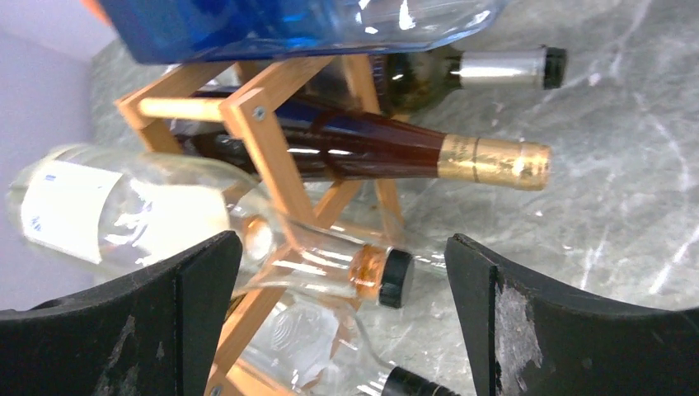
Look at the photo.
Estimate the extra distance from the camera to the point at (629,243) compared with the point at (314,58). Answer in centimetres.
5.4 centimeters
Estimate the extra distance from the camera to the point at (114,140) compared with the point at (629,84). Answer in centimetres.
43.8 centimeters
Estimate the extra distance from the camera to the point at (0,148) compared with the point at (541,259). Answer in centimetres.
36.1 centimeters
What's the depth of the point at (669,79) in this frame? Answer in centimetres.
27.6 centimeters
